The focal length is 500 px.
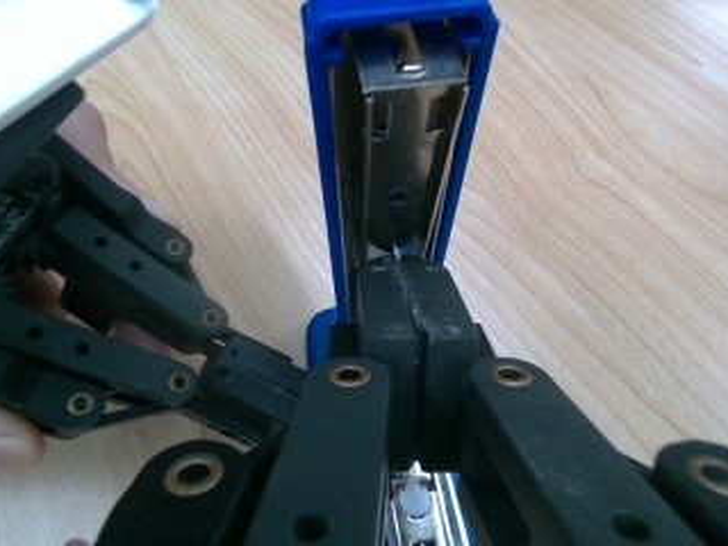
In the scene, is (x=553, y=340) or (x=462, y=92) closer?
(x=462, y=92)

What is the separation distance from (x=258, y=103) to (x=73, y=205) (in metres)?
0.147

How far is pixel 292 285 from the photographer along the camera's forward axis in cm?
19.6

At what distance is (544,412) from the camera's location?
64mm

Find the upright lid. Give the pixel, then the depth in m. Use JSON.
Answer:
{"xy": [396, 117], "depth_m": 0.078}

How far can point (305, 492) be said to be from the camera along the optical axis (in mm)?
51

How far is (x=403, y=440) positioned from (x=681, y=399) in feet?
0.450

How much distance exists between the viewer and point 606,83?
0.254m

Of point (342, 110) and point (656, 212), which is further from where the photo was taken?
point (656, 212)

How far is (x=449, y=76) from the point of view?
0.073m

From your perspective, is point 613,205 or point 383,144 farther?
point 613,205

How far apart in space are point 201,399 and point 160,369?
15 mm

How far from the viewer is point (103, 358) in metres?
0.113

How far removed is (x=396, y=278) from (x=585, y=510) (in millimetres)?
54

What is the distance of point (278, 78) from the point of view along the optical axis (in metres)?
0.259

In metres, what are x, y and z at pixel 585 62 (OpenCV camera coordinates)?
(0.118, -0.112, 0.263)

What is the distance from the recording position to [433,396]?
7.9 centimetres

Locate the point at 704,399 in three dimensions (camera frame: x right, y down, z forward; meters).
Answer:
(0.118, 0.044, 0.171)
